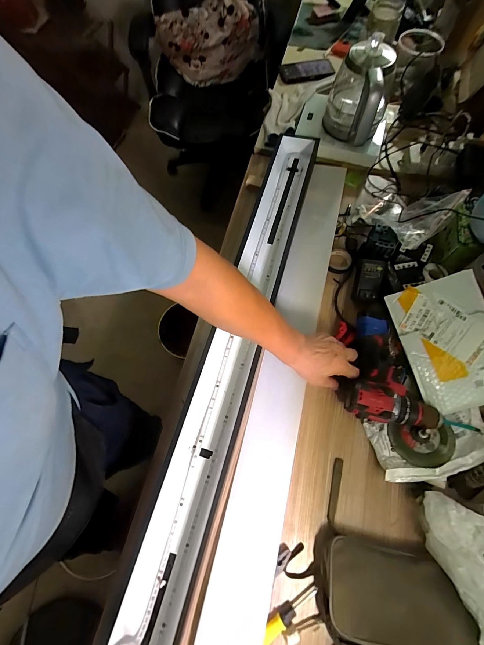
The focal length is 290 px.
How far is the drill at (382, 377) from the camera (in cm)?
53.3
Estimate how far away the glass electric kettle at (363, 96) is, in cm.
68.5
